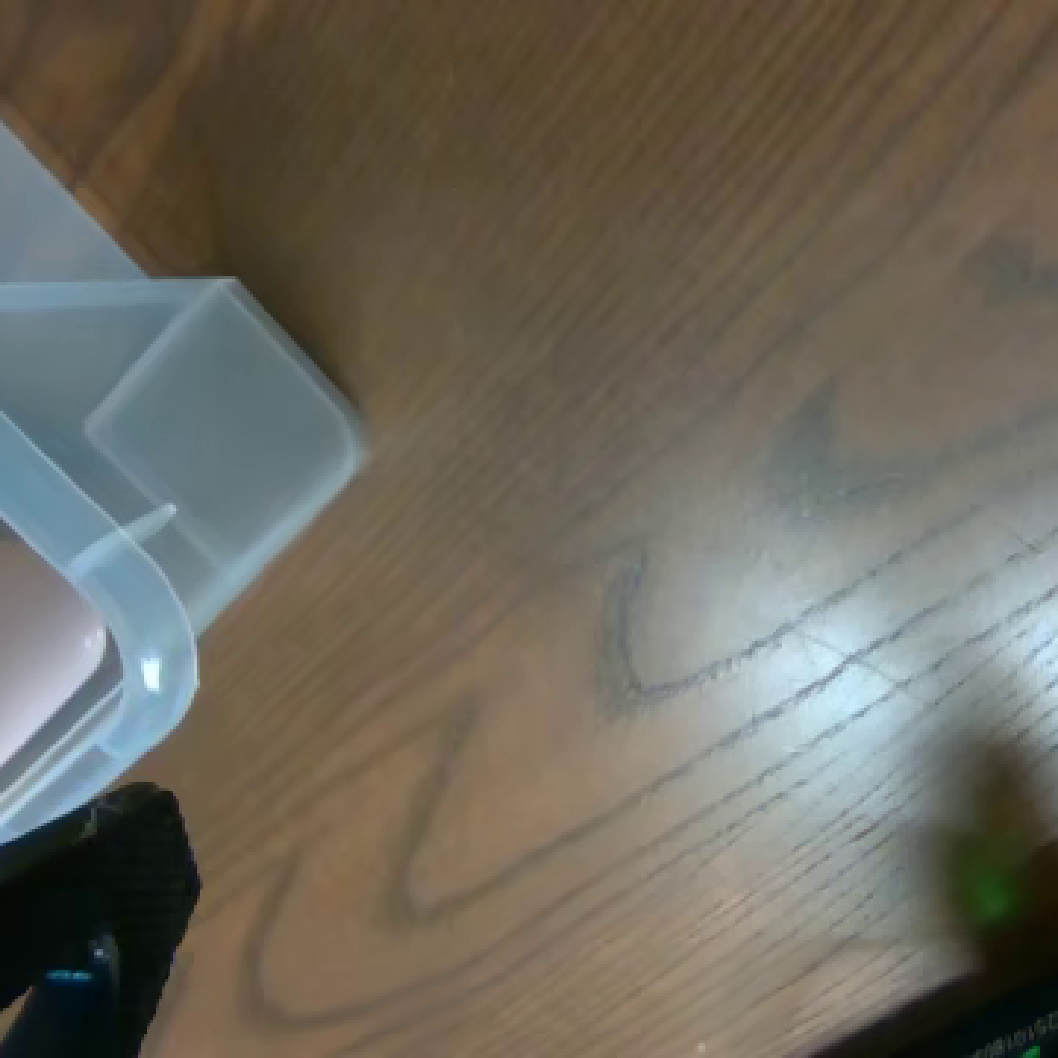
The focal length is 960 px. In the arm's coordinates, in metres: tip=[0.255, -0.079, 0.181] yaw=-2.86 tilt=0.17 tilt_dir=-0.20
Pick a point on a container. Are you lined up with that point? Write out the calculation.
Container: pixel (127, 415)
Spot straight below the gripper: (735, 417)
Offset right in the image ≈ -0.194 m
Offset up in the image ≈ -0.007 m
Image right, in the arm's axes = (cos(yaw), sin(yaw)) = (cos(-2.86), sin(-2.86)) = (-0.961, -0.278)
Image up, in the arm's axes = (-sin(yaw), cos(yaw)) = (0.278, -0.961)
Move = offset right × image right + offset up × image up = -0.194 × (-0.961, -0.278) + (-0.007) × (0.278, -0.961) = (0.184, 0.061) m
New position = tip + move = (0.255, -0.079) + (0.184, 0.061) = (0.439, -0.018) m
Distance to move = √(0.184² + 0.061²) = 0.194 m
Lined up (within 0.02 m)? 0.194 ≥ 0.02, so no
